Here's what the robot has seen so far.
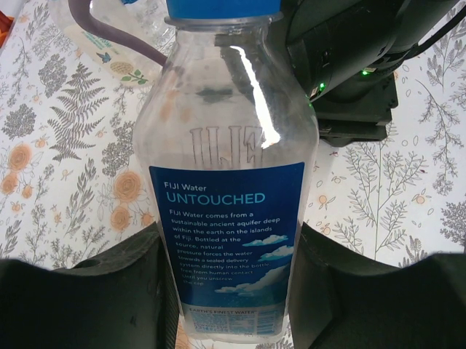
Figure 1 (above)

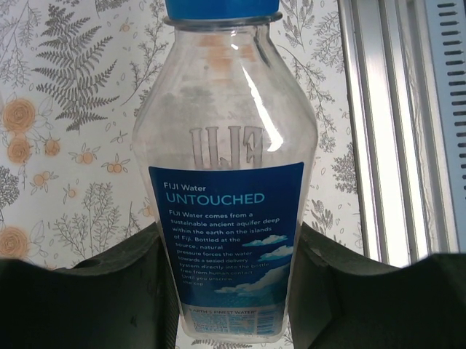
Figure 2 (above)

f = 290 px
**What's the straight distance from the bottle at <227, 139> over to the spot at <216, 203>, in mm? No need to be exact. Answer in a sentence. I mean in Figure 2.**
The distance of the bottle at <227, 139> from the spot at <216, 203> is about 17mm.

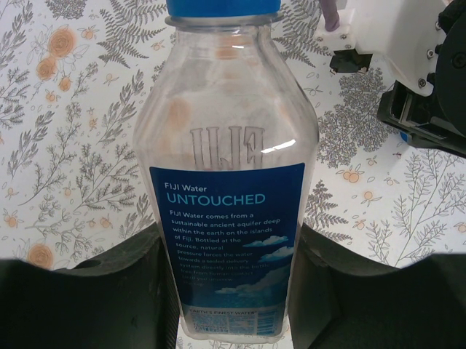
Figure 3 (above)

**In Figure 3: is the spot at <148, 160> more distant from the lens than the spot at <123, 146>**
No.

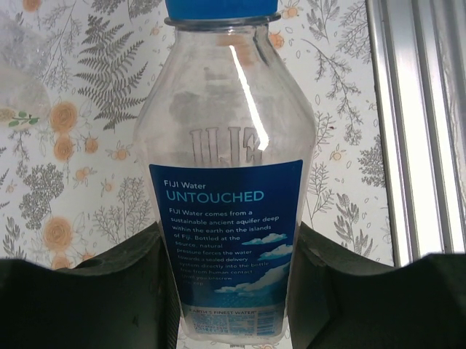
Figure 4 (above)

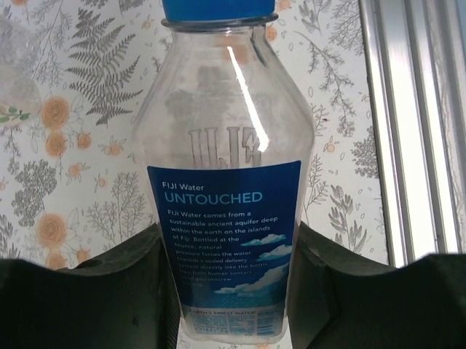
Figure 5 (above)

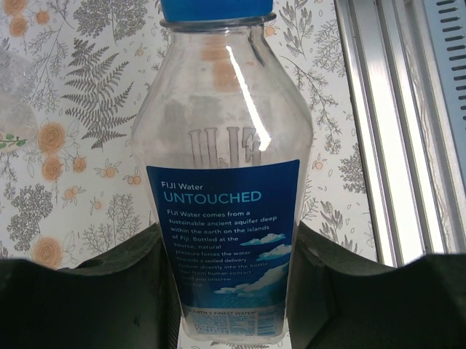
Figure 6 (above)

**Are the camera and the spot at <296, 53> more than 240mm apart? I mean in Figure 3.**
Yes.

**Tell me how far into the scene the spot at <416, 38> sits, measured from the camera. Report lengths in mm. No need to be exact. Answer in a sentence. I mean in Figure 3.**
The camera sees the spot at <416, 38> at a depth of 172mm.

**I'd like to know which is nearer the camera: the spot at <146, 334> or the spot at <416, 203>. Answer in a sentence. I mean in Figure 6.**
Looking at the spot at <146, 334> and the spot at <416, 203>, the camera sits closer to the spot at <146, 334>.

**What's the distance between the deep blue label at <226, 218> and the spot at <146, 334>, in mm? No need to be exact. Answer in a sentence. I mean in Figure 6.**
The actual distance between the deep blue label at <226, 218> and the spot at <146, 334> is close to 37mm.

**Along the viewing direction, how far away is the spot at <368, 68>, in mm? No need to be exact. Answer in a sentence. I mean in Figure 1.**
The estimated depth of the spot at <368, 68> from the camera is 171mm.

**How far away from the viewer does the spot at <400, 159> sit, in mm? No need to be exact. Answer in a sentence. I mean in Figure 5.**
The spot at <400, 159> has a depth from the camera of 286mm.

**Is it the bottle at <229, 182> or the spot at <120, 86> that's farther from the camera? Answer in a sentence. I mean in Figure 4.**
Of the bottle at <229, 182> and the spot at <120, 86>, the more distant from the viewpoint is the spot at <120, 86>.

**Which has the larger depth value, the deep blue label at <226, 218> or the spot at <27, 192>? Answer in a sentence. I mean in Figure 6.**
In terms of distance to the camera, between the deep blue label at <226, 218> and the spot at <27, 192> the larger belongs to the spot at <27, 192>.

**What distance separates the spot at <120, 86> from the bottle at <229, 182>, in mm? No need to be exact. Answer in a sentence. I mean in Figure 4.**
The real-world distance between the spot at <120, 86> and the bottle at <229, 182> is approximately 328mm.

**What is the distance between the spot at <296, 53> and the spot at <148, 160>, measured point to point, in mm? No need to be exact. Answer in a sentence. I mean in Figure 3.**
As the crow flies, the spot at <296, 53> to the spot at <148, 160> is 304mm.

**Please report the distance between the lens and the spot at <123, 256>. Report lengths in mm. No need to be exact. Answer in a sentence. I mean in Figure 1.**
Looking through the camera, the spot at <123, 256> is about 83mm away.

